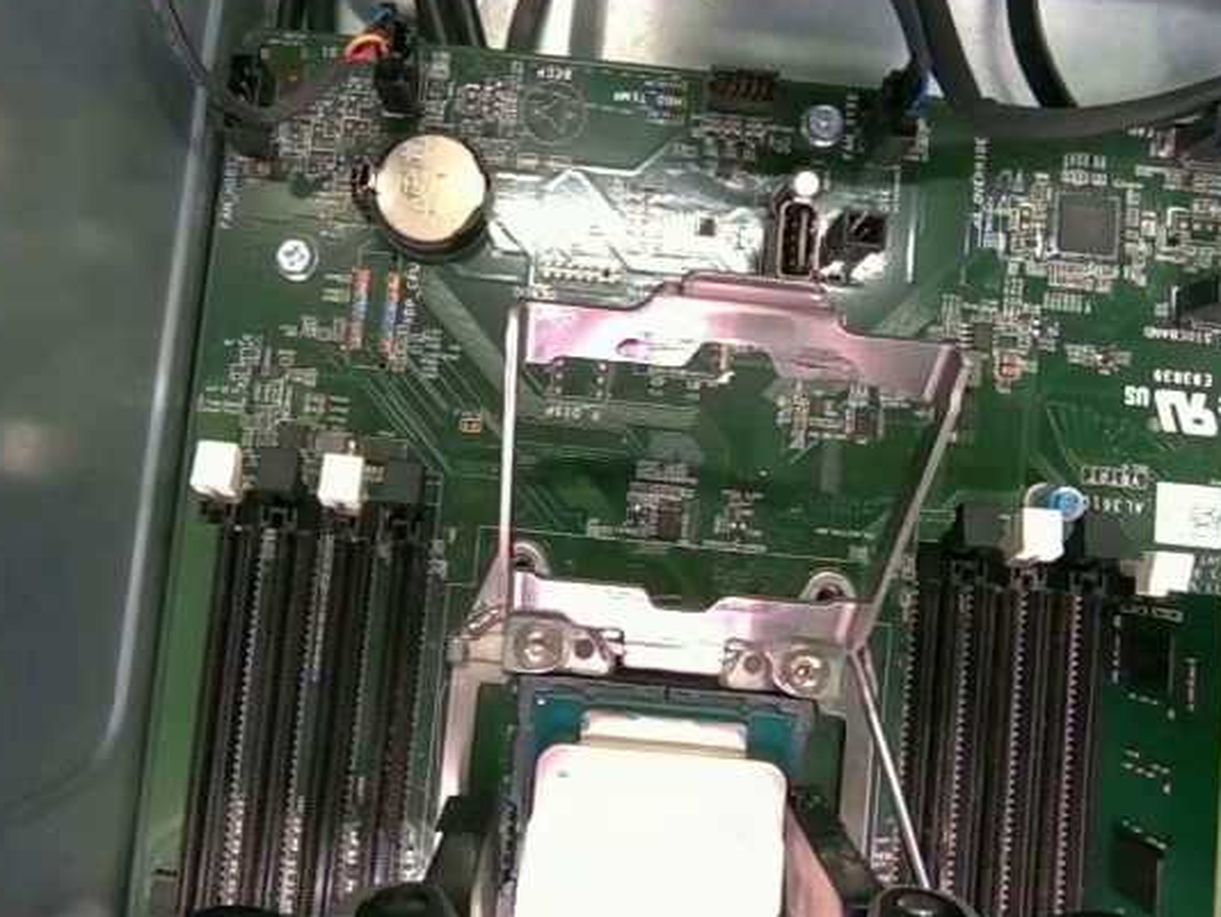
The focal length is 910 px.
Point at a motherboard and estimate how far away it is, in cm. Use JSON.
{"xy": [1075, 529], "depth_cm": 15.1}
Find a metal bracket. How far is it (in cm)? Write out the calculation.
Location: (568, 625)
Edges: (706, 672), (743, 278)
Span in the image = √((743 - 706)² + (672 - 278)²) = 396 px
Actual span ≈ 6.9 cm
Distance = focal length × actual span / span in the image = 910 × 6.9 / 396 = 15.9 cm
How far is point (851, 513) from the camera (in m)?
0.17
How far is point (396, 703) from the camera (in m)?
0.16
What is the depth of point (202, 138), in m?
0.16
